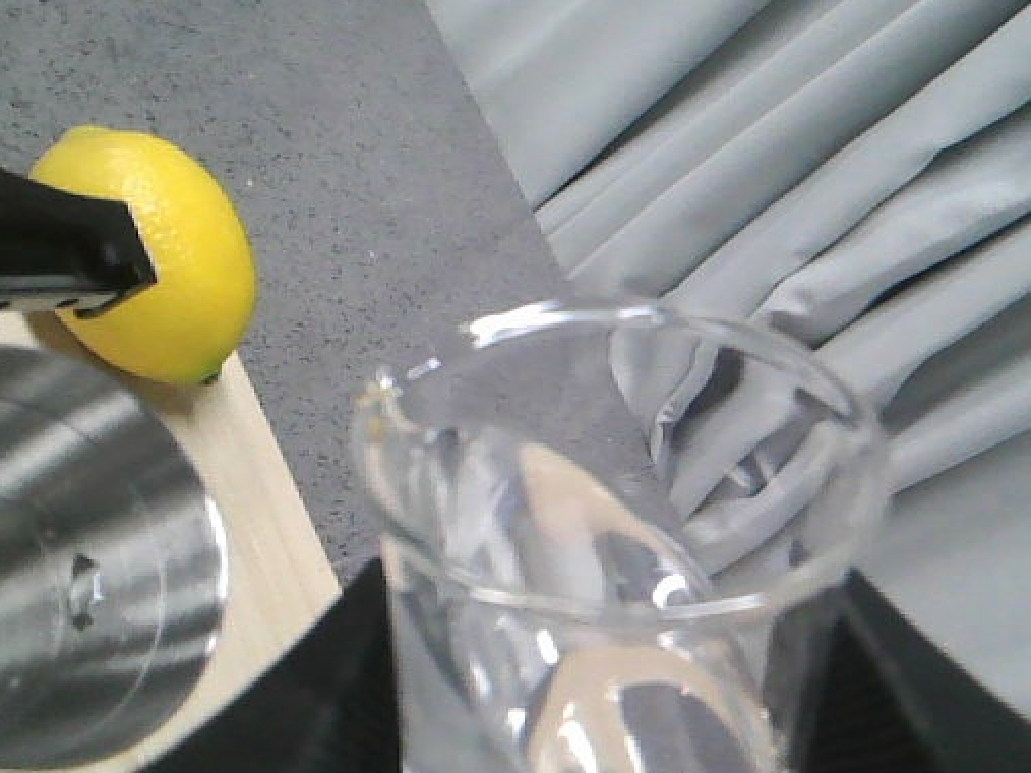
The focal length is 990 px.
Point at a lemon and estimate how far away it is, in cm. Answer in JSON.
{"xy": [171, 334], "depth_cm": 31.7}
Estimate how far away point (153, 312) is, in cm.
31.1
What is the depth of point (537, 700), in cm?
11.8
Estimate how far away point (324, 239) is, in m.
0.506
